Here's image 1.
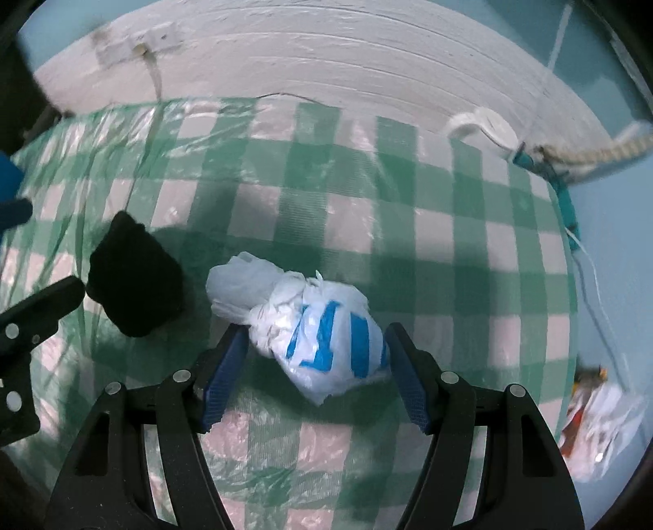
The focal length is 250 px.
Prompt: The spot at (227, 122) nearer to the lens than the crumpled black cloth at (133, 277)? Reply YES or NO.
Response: NO

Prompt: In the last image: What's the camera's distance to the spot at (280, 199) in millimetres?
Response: 150 millimetres

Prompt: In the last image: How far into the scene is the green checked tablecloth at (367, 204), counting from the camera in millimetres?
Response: 152 millimetres

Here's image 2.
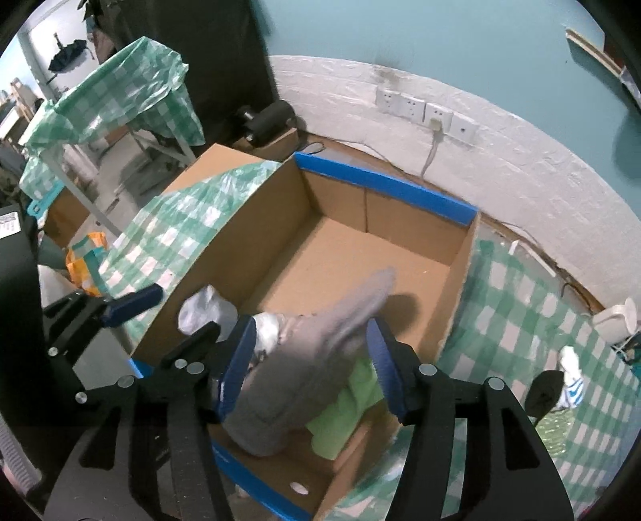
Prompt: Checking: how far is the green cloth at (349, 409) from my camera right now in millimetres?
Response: 212 millimetres

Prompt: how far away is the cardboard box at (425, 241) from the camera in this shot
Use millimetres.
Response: 269 millimetres

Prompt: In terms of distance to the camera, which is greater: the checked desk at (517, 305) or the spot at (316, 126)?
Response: the spot at (316, 126)

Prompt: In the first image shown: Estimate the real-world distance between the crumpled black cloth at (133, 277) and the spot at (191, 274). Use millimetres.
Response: 40 millimetres

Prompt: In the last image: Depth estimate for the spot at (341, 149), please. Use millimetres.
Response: 952 millimetres

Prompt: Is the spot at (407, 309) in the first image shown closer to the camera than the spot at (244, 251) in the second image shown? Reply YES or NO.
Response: YES

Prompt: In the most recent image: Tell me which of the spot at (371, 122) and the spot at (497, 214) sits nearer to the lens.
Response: the spot at (497, 214)

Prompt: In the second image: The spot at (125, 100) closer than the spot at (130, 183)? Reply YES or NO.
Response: YES

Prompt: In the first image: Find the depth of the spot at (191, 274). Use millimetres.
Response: 139 millimetres

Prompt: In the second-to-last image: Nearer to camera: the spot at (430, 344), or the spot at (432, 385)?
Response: the spot at (432, 385)

